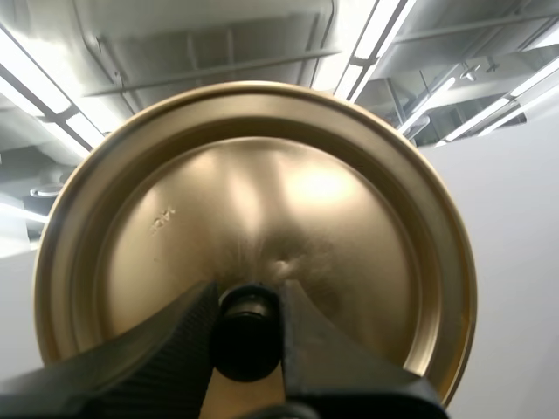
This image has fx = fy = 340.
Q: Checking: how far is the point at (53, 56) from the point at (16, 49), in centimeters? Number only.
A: 23.0
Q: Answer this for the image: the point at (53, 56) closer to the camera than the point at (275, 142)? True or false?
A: false
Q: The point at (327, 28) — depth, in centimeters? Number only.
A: 200.5
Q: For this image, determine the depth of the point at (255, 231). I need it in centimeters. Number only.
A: 14.8
